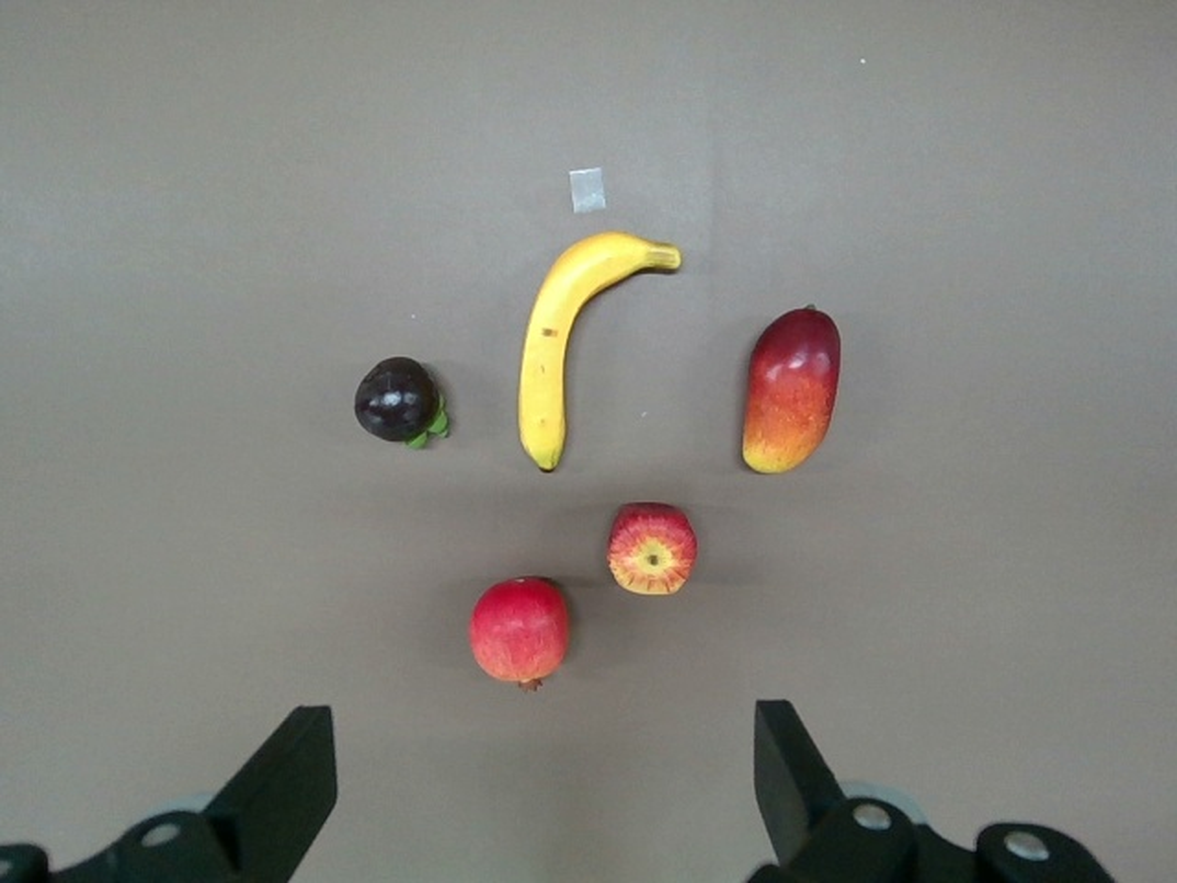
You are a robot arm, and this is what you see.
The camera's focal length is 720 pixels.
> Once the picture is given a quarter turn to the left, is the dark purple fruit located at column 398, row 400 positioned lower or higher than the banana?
lower
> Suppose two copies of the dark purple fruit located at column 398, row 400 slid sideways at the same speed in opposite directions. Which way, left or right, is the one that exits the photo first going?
left
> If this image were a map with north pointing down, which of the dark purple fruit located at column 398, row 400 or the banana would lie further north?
the dark purple fruit
